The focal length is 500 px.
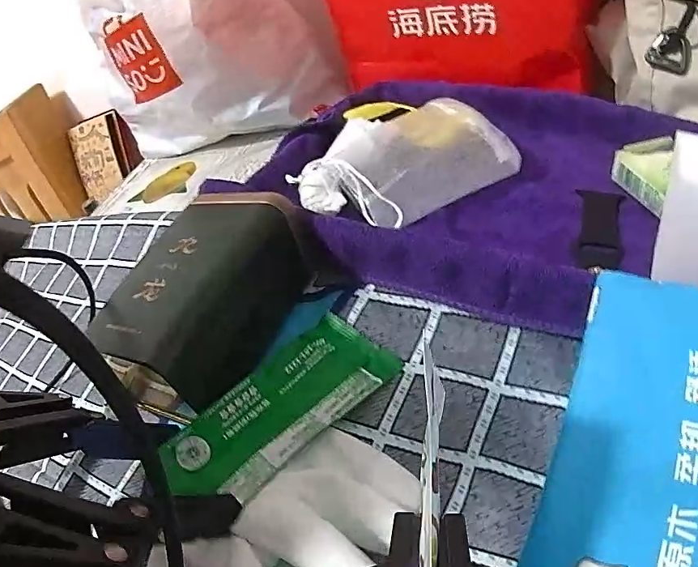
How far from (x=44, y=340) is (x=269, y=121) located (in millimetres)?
288

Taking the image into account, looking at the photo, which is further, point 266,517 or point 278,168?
point 278,168

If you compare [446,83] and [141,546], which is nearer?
[141,546]

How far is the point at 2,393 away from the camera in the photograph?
20.3cm

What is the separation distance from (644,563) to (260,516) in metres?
0.141

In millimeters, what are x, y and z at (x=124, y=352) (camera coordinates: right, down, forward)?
(-106, 27, 217)

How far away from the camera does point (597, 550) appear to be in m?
0.104

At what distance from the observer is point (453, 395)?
0.219 m

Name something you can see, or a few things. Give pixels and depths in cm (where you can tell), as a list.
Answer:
- clear pouch (426,167)
- thin white sachet (434,418)
- blue tissue pack (677,483): 10.8 cm
- white plastic bag (175,13): 38.5 cm
- green packet (288,402): 22.1 cm
- green pack (644,167): 26.6 cm

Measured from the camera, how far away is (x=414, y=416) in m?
0.217

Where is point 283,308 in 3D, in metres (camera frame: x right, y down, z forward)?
(-0.037, 0.013, 0.280)

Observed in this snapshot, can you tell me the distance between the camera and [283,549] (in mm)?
167

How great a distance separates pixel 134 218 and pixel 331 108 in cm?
19.1

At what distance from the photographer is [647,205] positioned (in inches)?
10.59

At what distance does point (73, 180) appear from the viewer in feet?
2.999

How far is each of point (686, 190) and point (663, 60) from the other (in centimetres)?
19.6

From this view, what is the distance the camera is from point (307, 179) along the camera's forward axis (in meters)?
0.340

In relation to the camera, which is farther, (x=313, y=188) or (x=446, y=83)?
(x=446, y=83)
